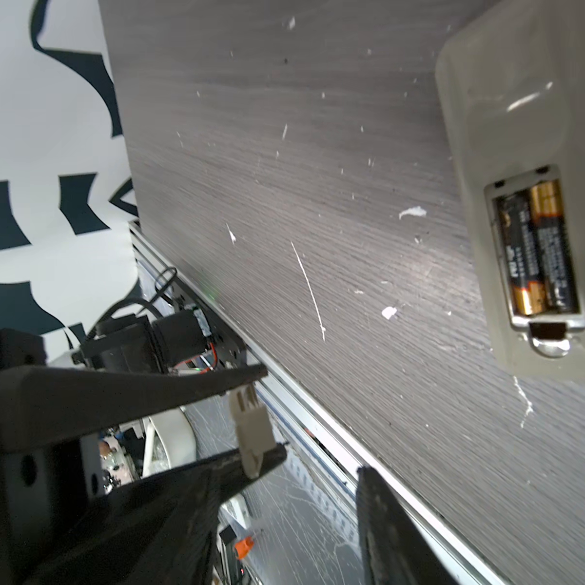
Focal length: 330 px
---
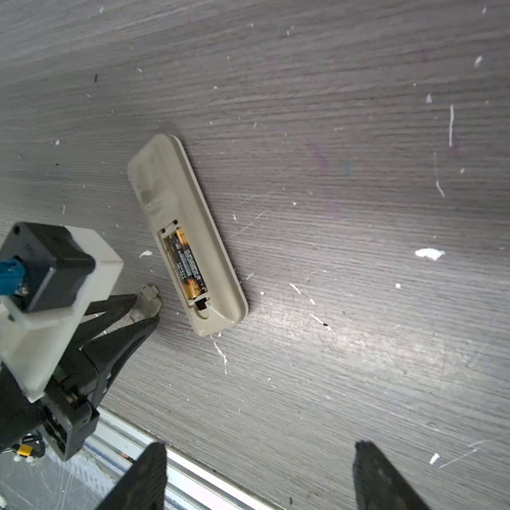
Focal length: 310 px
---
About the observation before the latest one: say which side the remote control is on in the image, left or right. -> right
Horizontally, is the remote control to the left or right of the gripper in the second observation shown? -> left
